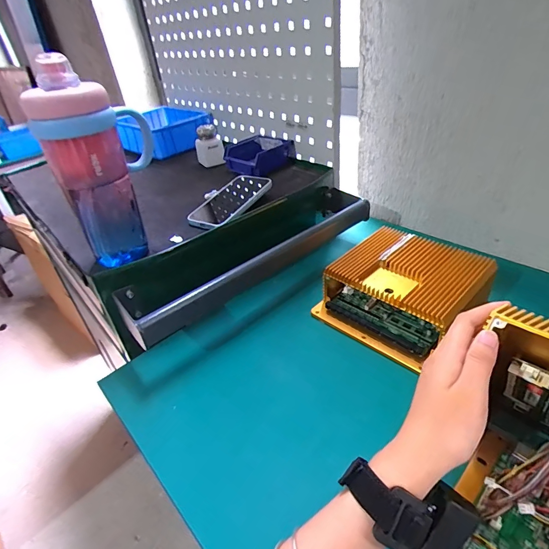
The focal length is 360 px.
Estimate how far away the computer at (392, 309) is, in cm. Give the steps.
Endpoints: (326, 266), (446, 331)
Actual size: about 19.8 cm
Size in the image = sqrt((446 - 326)^2 + (331 - 266)^2) = 136 px
Depth = focal length * actual size / size in the image = 360 * 19.8 / 136 = 52.4 cm
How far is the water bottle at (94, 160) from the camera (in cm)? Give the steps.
Endpoints: (43, 52), (147, 255)
Actual size: about 28.3 cm
Size in the image = sqrt((147 - 43)^2 + (255 - 52)^2) = 228 px
Depth = focal length * actual size / size in the image = 360 * 28.3 / 228 = 44.7 cm
